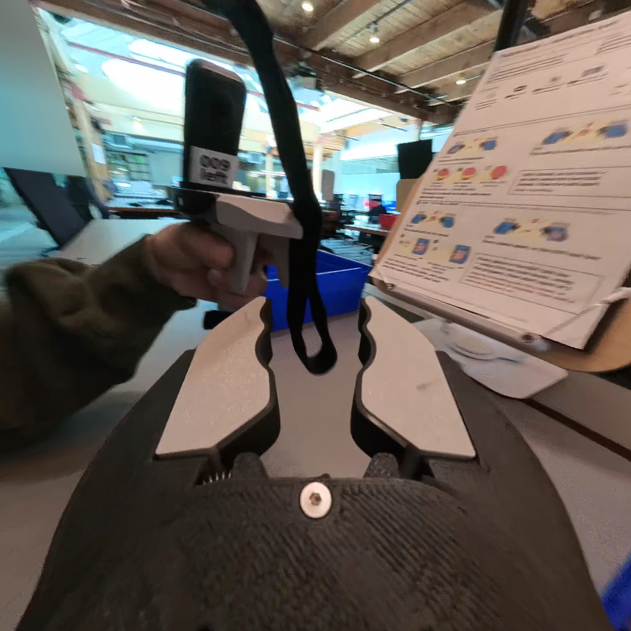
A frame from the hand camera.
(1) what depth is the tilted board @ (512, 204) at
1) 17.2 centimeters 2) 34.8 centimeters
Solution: 2
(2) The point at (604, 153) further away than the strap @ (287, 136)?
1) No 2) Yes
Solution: 2
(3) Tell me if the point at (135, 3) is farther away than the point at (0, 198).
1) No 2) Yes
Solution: 1
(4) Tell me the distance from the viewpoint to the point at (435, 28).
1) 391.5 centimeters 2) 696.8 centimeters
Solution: 1
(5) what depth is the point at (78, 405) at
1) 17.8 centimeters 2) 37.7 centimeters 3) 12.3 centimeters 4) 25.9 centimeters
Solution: 4
